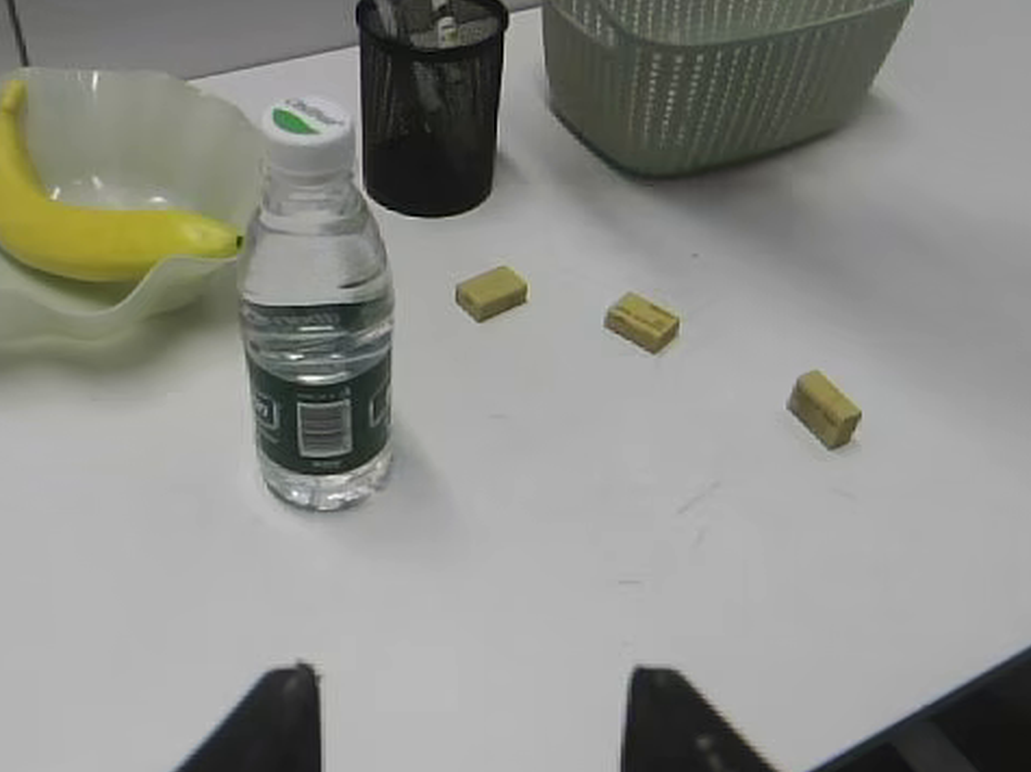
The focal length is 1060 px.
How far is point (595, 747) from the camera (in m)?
0.38
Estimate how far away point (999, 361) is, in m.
0.54
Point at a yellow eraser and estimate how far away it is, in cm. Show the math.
Location: (819, 404)
Edges: (796, 381), (850, 435)
Span in pixels = √((850 − 796)² + (435 − 381)²) = 76 px
Actual span ≈ 3.4 cm
Depth = focal length × actual span / span in pixels = 1060 × 3.4 / 76 = 47.4 cm
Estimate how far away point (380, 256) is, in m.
0.38
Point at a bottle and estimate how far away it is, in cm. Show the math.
Location: (311, 269)
Edges: (242, 303), (391, 303)
Span in pixels = 391 − 242 = 149 px
Actual span ≈ 5.3 cm
Depth = focal length × actual span / span in pixels = 1060 × 5.3 / 149 = 37.7 cm
